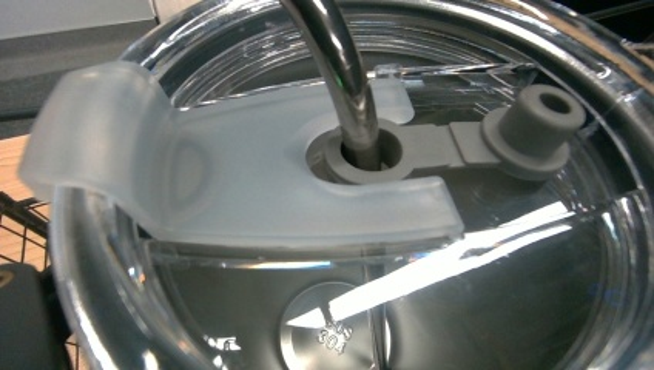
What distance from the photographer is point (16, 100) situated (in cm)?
119.9

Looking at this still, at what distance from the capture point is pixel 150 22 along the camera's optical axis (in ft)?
4.68

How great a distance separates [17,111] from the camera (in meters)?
1.17

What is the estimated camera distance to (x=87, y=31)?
1.39 meters

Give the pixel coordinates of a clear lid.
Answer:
[332,232]

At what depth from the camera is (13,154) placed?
246 mm

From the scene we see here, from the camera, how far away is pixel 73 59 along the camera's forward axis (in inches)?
53.26

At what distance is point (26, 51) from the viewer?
4.464 ft

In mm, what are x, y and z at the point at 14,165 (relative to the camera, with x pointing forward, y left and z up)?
(240, 226, 14)

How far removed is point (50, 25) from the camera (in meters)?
1.32
